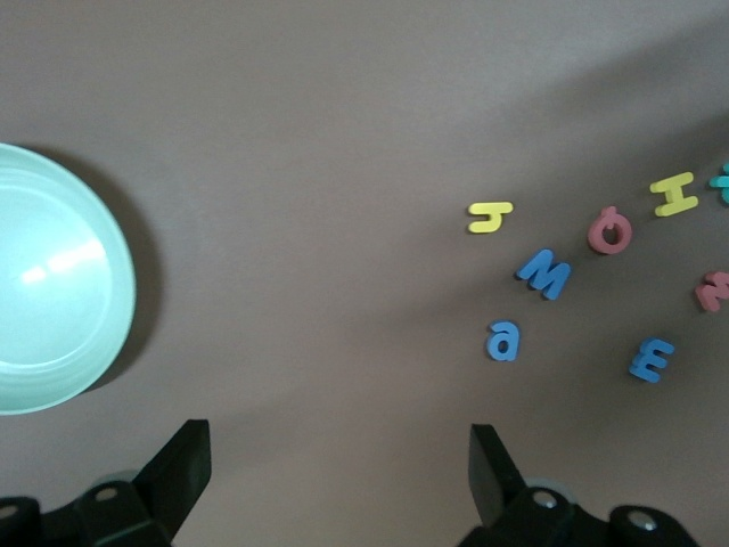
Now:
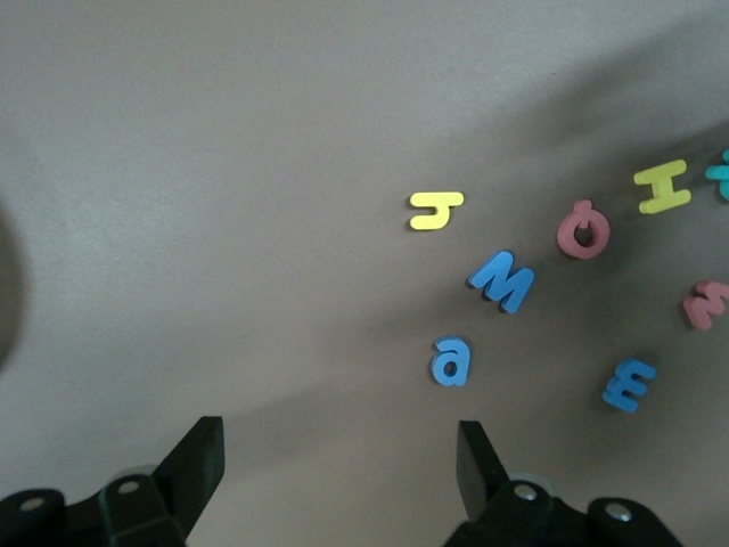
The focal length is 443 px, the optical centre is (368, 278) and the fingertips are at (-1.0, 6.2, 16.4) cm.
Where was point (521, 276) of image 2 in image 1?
[559, 269]
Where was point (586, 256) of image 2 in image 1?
[612, 252]
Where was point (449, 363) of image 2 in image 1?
[502, 342]
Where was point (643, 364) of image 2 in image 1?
[662, 341]
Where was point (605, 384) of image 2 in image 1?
[631, 359]
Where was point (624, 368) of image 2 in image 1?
[647, 345]
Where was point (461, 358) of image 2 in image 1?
[512, 337]
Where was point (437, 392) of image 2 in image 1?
[492, 366]
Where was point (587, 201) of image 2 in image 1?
[612, 207]
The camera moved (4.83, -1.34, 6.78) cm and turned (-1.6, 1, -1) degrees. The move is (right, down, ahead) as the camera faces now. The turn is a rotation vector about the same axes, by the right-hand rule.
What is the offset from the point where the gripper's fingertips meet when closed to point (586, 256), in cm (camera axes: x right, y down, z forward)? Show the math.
In image 1: (612, 252)
Lens distortion: small, but the parallax is too slight for a reliable depth
Estimated depth ~ 29.6 cm
Right of the camera ~ 14.7 cm
Down from the camera ~ -1.4 cm
Offset = (right, down, depth) - fingertips = (14.7, -1.4, 29.6) - (-1.0, 6.2, 16.4) = (15.7, -7.6, 13.2) cm
Between the fingers? no
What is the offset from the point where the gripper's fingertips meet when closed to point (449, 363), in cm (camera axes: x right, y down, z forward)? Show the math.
In image 1: (502, 342)
Lens distortion: small
With the camera's turn undone = (502, 342) rotated by (1.6, -1, 1) degrees = (492, 331)
Shift in x = 492 - 449 = 43 px
Pixels from centre = 492 - 368 = 124 px
Depth = (focal length * move right - pixels from centre * move ahead) / shift = (443 * 4.83 - 124 * 6.78) / 43 = (2139.69 - 840.72) / 43 = 1298.97 / 43 = 30.2 cm
Right of the camera = (x - centre x) * depth / focal length = (449 - 368) * 30.2 / 443 = 5.5 cm
Down from the camera = (y - centre y) * depth / focal length = (363 - 278) * 30.2 / 443 = 5.8 cm
Offset = (right, down, depth) - fingertips = (5.5, 5.8, 30.2) - (-1.0, 6.2, 16.4) = (6.5, -0.4, 13.8) cm
Between the fingers? no
